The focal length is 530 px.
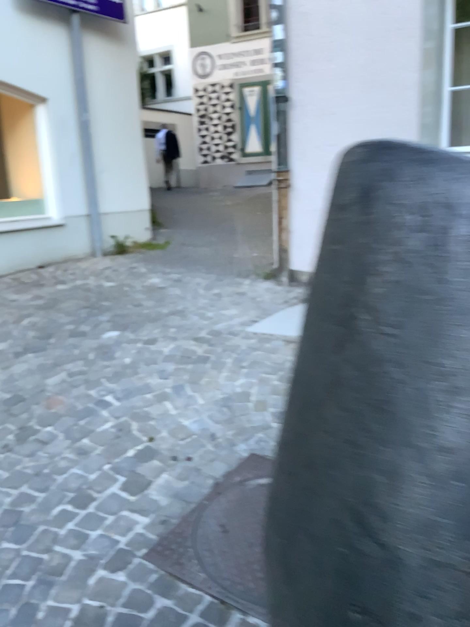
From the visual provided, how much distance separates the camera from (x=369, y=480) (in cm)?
62

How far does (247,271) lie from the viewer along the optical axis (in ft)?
15.3

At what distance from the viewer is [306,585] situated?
27.4 inches

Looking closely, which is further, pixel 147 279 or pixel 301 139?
pixel 147 279

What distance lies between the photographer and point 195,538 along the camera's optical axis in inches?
66.0

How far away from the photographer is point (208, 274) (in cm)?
466

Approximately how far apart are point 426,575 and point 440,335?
255 mm

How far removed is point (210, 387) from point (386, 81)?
2.56 m

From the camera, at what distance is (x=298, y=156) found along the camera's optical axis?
4.20m

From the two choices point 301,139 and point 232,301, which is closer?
point 232,301

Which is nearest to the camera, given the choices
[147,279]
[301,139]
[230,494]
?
[230,494]

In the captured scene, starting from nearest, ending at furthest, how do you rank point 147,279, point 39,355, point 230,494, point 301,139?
point 230,494
point 39,355
point 301,139
point 147,279

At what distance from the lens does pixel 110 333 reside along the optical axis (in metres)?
3.26

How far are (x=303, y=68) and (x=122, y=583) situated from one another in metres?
3.69

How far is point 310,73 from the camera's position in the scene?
3957mm

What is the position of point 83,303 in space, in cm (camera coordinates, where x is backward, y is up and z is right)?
(-388, 2, -111)

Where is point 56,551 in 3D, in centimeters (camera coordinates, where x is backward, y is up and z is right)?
(-163, -76, -55)

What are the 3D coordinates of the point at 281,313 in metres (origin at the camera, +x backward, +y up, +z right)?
(-3.46, -0.05, 0.31)

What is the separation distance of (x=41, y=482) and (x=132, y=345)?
1.22 metres

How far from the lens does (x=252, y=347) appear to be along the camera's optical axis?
9.84 feet

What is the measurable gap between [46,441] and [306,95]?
3137mm

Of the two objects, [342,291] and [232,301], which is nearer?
[342,291]

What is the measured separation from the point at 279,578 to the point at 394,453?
0.28 meters
